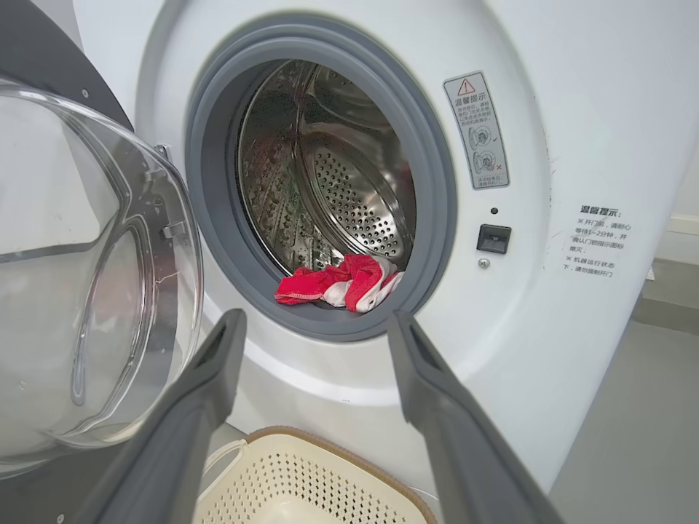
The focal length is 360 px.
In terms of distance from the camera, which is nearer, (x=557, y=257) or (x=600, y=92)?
(x=600, y=92)

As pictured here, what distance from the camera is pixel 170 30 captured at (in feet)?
1.136

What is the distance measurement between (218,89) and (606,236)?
355 millimetres

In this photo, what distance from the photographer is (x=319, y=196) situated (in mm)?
733

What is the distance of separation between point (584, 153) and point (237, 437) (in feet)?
2.124

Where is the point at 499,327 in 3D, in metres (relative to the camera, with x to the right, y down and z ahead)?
(0.124, 0.055, 0.316)

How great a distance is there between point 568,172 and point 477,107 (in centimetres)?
7.4

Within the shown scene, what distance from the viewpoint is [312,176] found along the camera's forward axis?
2.332 feet

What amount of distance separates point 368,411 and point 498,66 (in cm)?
36.2

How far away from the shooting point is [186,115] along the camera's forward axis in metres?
0.389

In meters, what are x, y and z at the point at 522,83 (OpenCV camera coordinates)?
(0.106, -0.110, 0.231)

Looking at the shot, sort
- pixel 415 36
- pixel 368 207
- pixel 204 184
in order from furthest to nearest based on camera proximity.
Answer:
pixel 368 207
pixel 204 184
pixel 415 36

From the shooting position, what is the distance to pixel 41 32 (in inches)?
9.66

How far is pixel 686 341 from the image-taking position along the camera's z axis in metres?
0.833

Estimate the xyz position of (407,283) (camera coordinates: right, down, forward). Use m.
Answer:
(0.053, 0.020, 0.343)

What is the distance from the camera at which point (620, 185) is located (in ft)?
0.745

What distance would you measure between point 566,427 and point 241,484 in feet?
1.329

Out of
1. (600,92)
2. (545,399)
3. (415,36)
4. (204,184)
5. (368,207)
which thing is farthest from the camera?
(368,207)

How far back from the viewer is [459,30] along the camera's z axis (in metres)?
0.239

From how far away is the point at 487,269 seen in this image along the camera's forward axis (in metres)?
0.306

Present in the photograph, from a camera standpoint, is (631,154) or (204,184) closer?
(631,154)

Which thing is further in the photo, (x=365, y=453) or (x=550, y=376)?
(x=365, y=453)

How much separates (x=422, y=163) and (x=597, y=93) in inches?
4.40
